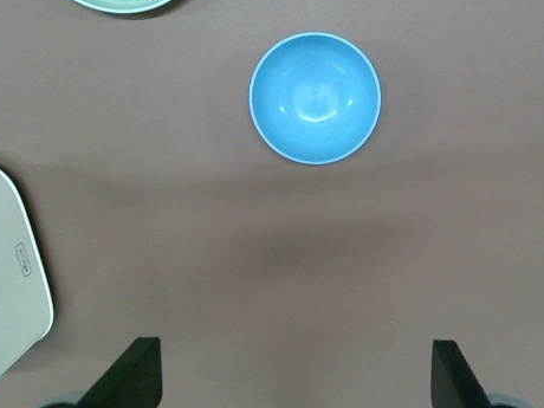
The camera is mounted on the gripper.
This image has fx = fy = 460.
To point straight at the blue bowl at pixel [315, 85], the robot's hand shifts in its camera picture up.
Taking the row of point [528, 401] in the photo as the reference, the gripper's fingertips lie above it.
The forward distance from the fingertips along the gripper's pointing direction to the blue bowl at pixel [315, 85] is 13.7 in.
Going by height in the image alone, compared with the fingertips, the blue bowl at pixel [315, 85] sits higher.
